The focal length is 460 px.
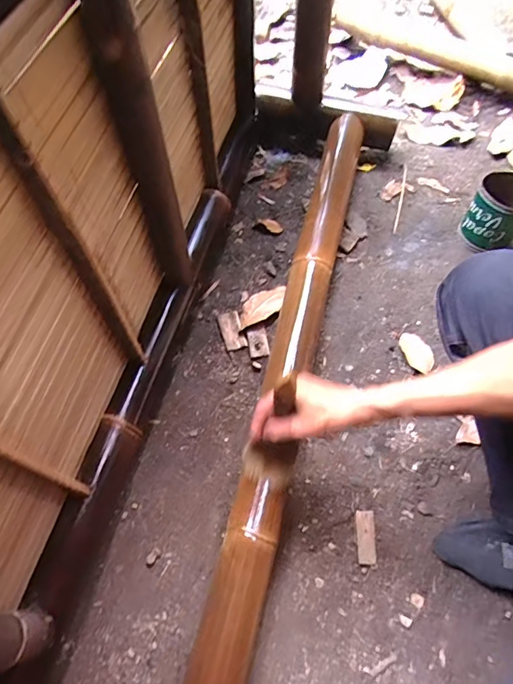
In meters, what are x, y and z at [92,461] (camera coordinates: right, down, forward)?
(-0.217, 0.158, 0.605)

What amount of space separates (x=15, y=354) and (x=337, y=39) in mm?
1170

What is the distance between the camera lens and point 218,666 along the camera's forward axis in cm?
50.2

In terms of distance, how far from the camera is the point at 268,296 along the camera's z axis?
81.3 centimetres

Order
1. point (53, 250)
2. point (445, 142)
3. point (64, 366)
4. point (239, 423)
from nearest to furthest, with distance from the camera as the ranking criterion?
point (53, 250) < point (64, 366) < point (239, 423) < point (445, 142)

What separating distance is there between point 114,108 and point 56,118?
3.86 inches

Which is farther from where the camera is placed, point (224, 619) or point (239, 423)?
point (239, 423)

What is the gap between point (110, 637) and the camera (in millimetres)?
597

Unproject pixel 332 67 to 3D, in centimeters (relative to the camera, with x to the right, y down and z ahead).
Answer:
(18.6, -66.8, 111.5)

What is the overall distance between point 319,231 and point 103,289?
0.418 meters

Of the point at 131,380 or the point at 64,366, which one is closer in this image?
the point at 64,366

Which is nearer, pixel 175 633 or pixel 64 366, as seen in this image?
pixel 64 366

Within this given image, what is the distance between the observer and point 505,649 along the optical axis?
583 mm

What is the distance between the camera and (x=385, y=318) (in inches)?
31.82

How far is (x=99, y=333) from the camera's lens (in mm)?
574

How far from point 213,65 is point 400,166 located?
43.7 centimetres

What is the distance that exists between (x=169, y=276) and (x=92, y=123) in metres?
0.284

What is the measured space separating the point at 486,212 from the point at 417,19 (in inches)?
32.90

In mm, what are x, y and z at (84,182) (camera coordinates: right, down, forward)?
(-164, -153, 438)

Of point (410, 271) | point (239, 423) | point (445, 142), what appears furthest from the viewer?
point (445, 142)

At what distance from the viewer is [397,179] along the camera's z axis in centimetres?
94.9

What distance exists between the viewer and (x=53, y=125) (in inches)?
15.14

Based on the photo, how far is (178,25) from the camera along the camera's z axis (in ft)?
1.896
